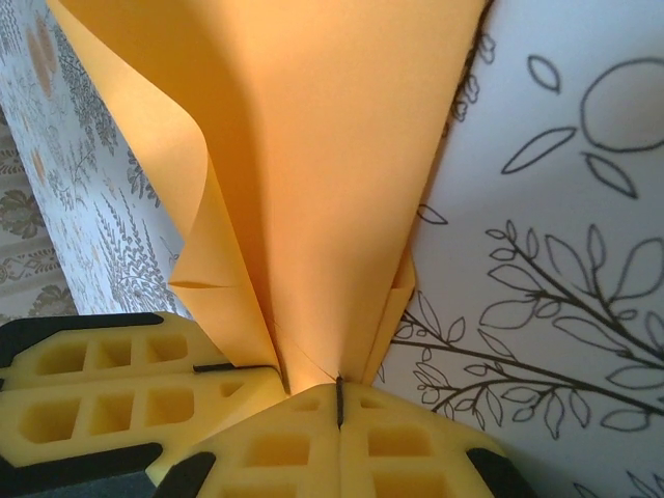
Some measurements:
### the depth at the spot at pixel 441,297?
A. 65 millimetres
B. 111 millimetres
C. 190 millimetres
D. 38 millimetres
A

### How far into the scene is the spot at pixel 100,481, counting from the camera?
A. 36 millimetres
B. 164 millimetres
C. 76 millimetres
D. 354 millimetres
C

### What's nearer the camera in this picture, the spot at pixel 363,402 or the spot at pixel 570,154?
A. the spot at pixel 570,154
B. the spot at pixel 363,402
A

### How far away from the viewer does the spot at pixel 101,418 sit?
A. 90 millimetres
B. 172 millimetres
A

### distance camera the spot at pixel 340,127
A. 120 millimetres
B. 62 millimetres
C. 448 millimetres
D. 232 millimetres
B

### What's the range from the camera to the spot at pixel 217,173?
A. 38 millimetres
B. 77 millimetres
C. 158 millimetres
B

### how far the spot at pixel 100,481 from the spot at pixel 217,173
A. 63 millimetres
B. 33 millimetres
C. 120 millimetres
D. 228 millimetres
A

